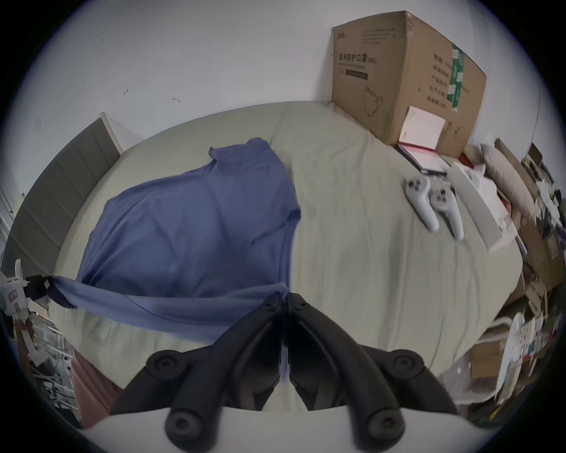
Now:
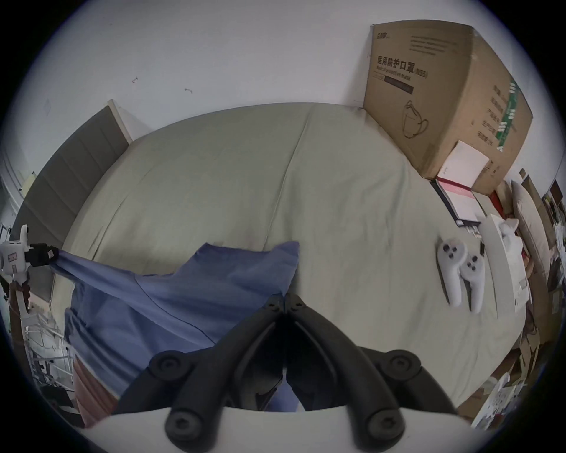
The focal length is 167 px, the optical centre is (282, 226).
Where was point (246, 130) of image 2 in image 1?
[231, 126]
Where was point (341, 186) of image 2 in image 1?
[314, 152]
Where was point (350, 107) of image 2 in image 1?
[320, 102]
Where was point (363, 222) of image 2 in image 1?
[334, 171]
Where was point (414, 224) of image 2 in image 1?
[378, 171]
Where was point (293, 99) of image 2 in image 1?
[269, 101]
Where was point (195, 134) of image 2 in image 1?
[186, 134]
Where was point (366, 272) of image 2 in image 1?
[342, 200]
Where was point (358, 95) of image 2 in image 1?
[326, 90]
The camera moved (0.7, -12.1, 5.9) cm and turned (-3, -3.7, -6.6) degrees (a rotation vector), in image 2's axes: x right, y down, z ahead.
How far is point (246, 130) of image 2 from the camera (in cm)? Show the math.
In image 1: (231, 126)
Lens distortion: too large to triangulate
Depth by eye ≈ 50.6 cm
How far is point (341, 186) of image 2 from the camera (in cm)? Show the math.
In image 1: (314, 152)
Lens distortion: too large to triangulate
Depth by eye ≈ 33.2 cm
